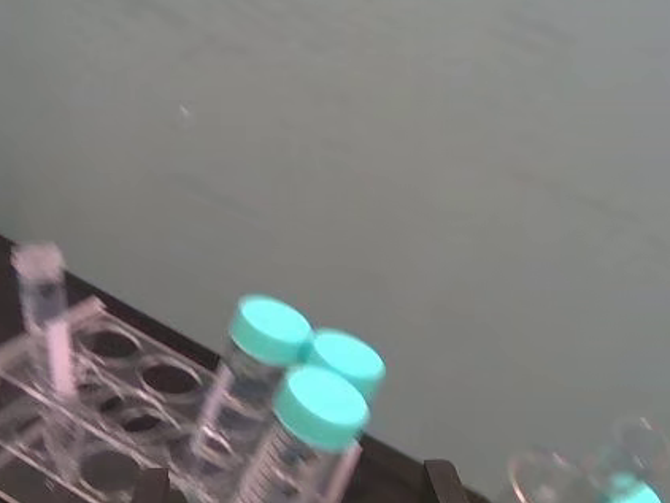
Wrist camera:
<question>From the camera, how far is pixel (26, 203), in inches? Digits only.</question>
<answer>35</answer>
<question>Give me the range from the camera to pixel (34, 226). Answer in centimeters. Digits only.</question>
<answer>90</answer>
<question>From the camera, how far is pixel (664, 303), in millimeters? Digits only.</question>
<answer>721</answer>
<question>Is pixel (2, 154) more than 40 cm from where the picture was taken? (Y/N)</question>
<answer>Y</answer>
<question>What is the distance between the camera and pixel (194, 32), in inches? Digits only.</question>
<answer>30</answer>
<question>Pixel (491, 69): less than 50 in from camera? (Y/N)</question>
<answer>Y</answer>
